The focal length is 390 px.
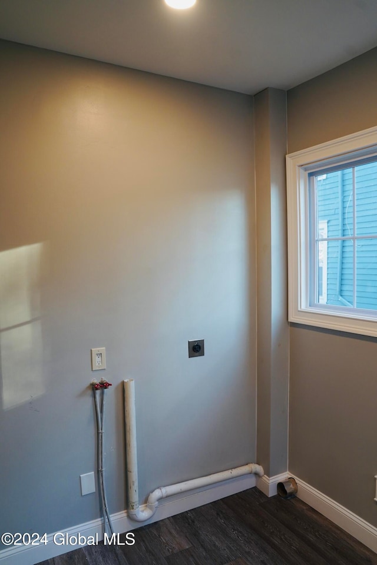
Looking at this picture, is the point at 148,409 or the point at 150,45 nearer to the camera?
the point at 150,45

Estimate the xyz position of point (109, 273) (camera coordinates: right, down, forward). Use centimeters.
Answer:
(-42, -5, 212)

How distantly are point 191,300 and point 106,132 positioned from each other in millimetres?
1048

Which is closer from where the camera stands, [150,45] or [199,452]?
[150,45]

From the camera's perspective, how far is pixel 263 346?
8.38 ft

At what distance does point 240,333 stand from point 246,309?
162mm

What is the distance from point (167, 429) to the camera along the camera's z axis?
233cm

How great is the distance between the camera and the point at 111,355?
2146 millimetres

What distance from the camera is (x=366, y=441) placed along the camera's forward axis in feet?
6.90

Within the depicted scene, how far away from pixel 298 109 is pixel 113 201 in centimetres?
128

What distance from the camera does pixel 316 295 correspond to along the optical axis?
2488 millimetres

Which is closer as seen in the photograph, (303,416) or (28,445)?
(28,445)

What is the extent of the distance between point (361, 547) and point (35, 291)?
214cm

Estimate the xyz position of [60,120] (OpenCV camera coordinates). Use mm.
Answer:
(-645, -816, 1980)

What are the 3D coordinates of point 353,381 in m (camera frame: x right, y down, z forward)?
(0.91, 0.54, 2.16)

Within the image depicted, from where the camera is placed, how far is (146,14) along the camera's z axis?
166cm

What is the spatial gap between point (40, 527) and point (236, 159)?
7.68 feet

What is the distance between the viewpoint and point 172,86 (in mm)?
2275

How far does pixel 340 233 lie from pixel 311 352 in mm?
737

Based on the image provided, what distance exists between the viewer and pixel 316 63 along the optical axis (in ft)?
6.98

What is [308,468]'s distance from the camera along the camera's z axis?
2.46 m
